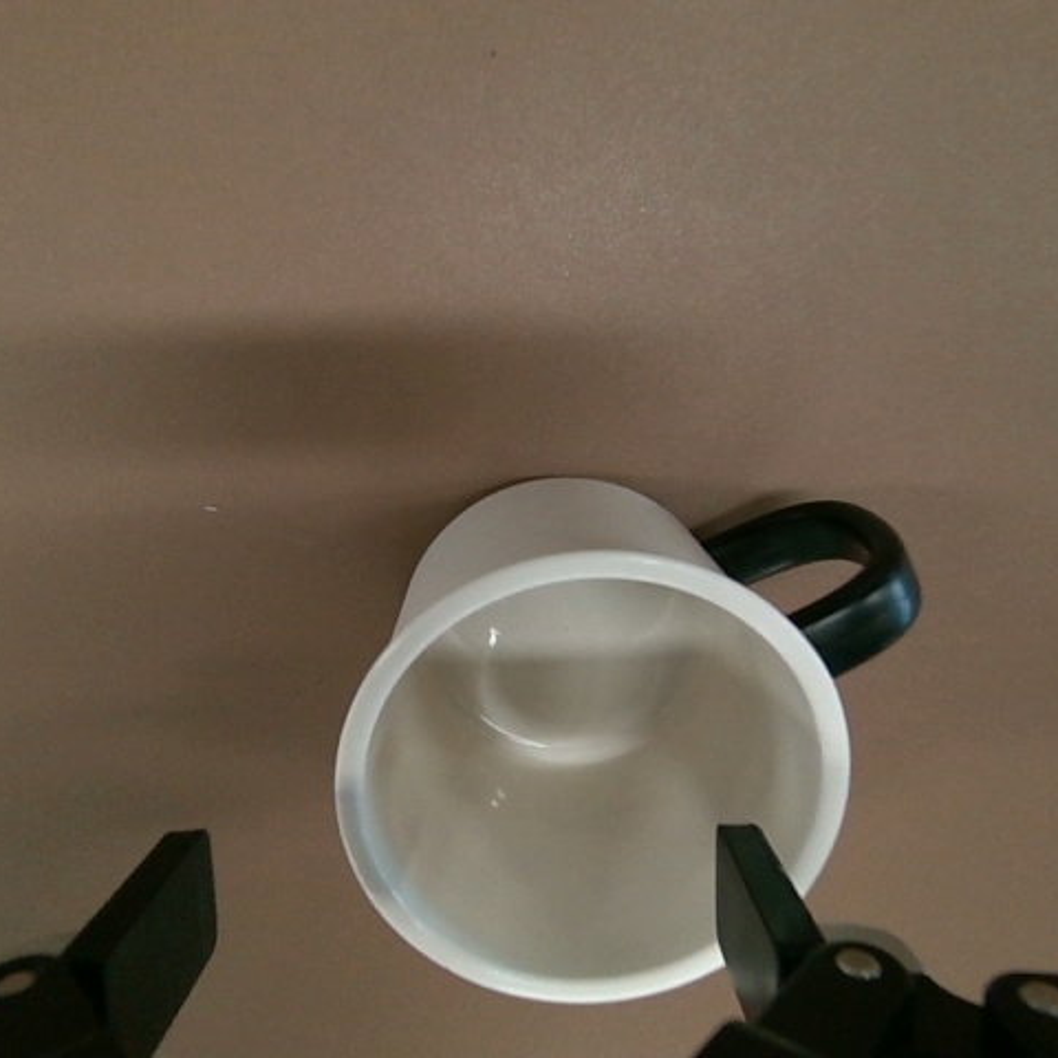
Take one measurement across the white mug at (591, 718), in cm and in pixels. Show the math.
Physical span: about 9.0 cm
Edges: (389, 645), (843, 809)
Span in pixels = sqrt((843 - 389)^2 + (809 - 645)^2) = 483 px
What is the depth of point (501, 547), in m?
0.169
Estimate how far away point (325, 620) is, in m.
0.235
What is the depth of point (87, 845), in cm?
25.3
